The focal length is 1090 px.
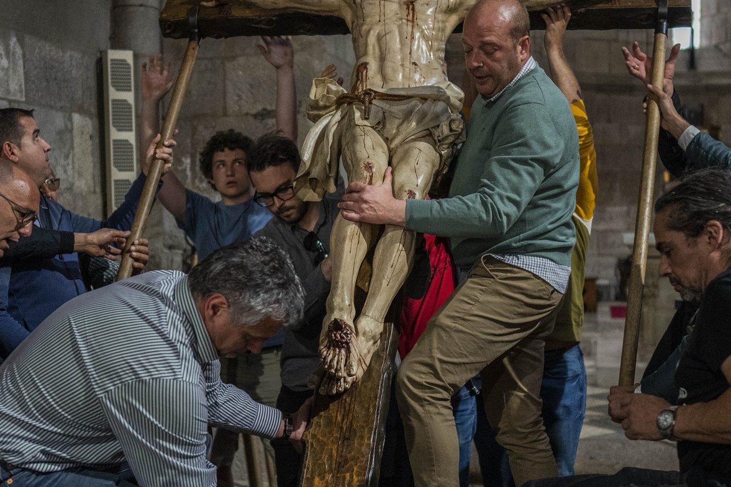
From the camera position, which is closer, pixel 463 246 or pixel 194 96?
pixel 463 246

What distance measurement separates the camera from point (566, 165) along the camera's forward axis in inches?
129

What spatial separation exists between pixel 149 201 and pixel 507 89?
146 centimetres

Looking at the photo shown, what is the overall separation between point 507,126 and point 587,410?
5.36 meters

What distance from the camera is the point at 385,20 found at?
3.77 metres

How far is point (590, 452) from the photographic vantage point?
6.42 meters

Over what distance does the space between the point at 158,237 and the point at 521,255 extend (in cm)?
394

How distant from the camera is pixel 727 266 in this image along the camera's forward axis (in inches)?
94.2

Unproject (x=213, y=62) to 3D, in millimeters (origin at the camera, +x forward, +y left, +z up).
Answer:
(7003, 979, 1158)

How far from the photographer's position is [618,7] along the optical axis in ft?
12.8

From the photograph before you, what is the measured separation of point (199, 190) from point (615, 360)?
4.58 metres

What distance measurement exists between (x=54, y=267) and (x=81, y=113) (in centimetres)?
282

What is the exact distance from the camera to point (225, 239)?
4.50 m

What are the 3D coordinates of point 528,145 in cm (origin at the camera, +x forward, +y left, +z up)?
(316, -47, 28)

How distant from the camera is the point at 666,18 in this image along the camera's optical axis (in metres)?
3.81

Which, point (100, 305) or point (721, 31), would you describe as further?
point (721, 31)

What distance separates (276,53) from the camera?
194 inches

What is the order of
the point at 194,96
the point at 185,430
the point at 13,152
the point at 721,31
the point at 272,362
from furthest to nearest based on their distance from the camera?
the point at 721,31 → the point at 194,96 → the point at 272,362 → the point at 13,152 → the point at 185,430

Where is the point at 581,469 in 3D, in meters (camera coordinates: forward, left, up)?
(5.77, -1.14, -1.20)

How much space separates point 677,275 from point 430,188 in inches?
51.0

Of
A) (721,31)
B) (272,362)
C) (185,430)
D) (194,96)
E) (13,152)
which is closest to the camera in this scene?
(185,430)

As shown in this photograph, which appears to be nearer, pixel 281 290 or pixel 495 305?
pixel 281 290

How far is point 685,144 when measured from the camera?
3.81 meters
